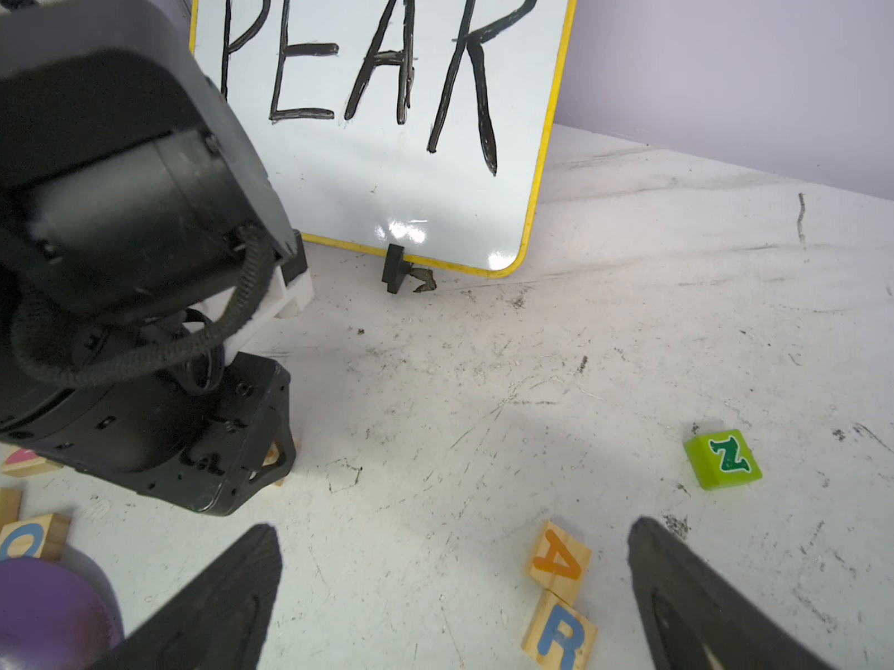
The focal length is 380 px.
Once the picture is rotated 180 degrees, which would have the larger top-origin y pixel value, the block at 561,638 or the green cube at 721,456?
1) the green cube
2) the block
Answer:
1)
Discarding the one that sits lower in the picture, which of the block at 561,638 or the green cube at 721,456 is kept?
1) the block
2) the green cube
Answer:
2)
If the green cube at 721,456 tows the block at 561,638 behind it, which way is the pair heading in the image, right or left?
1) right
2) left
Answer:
1)
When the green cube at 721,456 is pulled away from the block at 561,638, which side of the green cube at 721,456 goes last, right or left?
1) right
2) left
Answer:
2)
